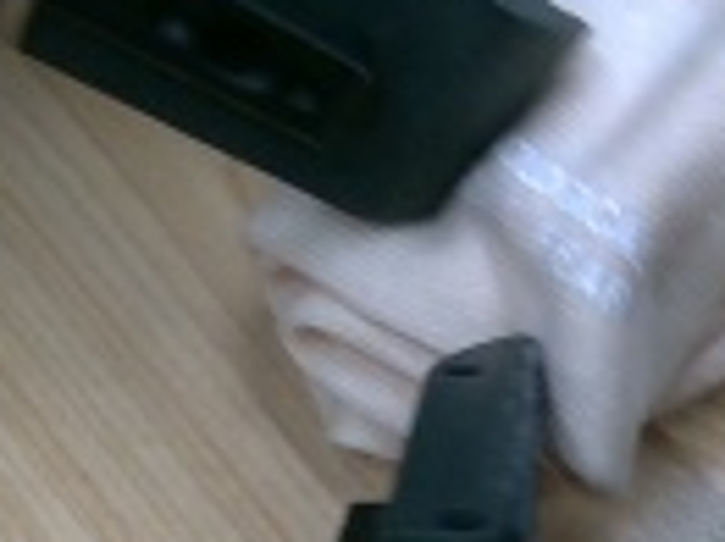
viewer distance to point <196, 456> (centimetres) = 12.2
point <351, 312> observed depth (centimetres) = 10.9
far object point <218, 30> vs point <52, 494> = point <52, 494>
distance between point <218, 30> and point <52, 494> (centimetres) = 5.0
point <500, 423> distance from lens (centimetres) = 7.9
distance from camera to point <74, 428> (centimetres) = 12.6
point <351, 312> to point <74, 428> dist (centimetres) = 3.5
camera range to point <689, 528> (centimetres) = 10.7
